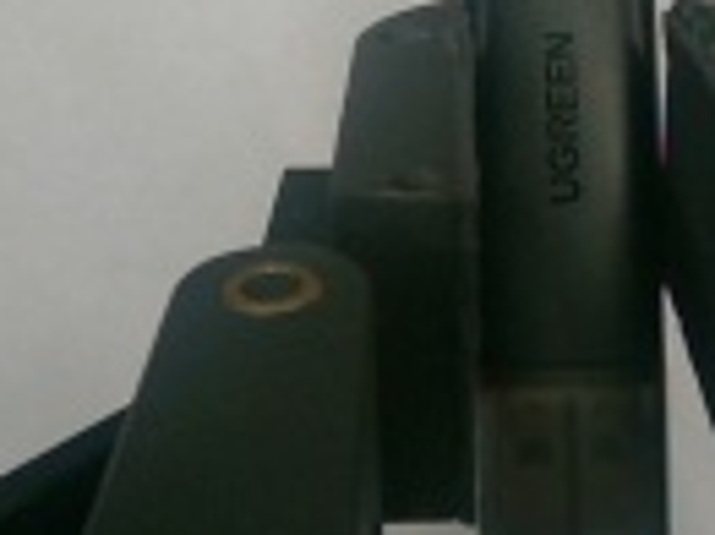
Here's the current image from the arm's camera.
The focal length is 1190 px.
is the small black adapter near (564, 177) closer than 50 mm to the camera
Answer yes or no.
No.

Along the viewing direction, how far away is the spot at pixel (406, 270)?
8 cm.

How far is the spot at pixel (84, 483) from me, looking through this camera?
8 cm.

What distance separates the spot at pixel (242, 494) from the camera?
6 cm.

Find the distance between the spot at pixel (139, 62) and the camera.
18 cm.

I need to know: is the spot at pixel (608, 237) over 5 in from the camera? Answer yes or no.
No.

